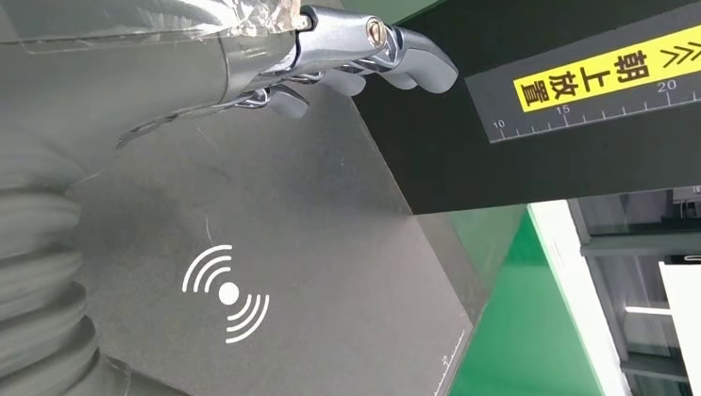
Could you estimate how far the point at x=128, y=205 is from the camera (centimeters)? 19.5 centimeters.
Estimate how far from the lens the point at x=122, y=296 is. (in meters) 0.189 meters.
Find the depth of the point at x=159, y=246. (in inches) 8.0 inches.
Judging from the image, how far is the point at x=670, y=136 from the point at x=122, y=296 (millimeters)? 285 millimeters.
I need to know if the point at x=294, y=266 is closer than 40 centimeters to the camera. Yes.
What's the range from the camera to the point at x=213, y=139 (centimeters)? 23.2 centimeters.
